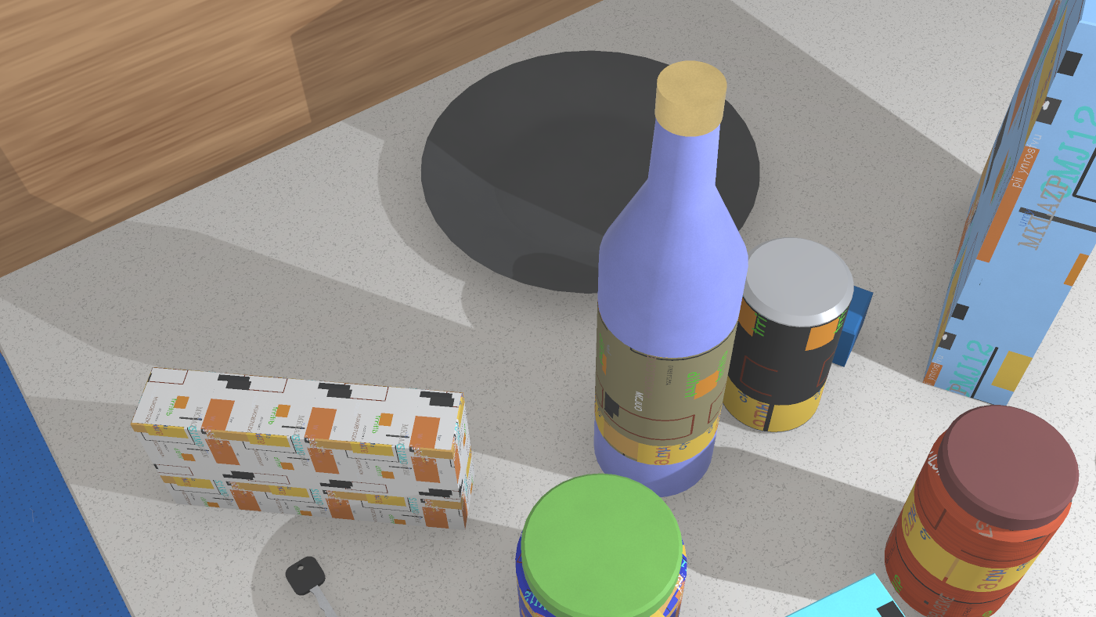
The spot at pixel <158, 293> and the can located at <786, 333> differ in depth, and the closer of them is the can located at <786, 333>.
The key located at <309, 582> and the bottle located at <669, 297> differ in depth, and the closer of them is the bottle.
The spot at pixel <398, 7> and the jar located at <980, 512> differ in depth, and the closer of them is the jar located at <980, 512>.
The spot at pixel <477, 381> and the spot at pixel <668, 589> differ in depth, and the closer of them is the spot at pixel <668, 589>.
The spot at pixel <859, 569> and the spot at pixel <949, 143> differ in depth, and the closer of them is the spot at pixel <859, 569>.
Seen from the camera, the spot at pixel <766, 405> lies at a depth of 705 millimeters.
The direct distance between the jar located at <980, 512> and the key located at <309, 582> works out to 376 millimeters.
